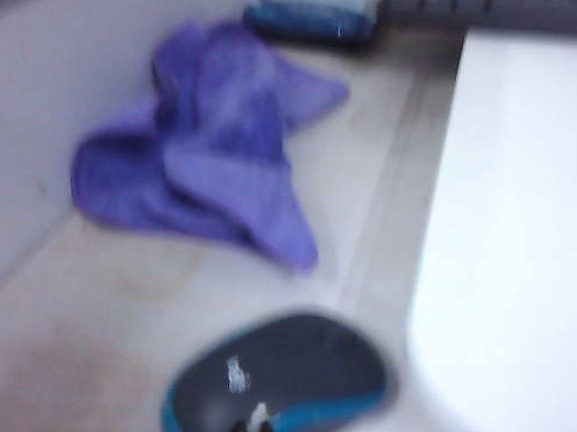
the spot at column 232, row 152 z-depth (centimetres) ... 35
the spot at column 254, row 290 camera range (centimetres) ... 29
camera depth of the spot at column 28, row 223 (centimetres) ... 32
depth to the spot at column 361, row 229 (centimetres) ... 33
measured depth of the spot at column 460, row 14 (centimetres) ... 40
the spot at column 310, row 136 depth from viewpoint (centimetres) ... 41
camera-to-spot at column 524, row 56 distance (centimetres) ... 38
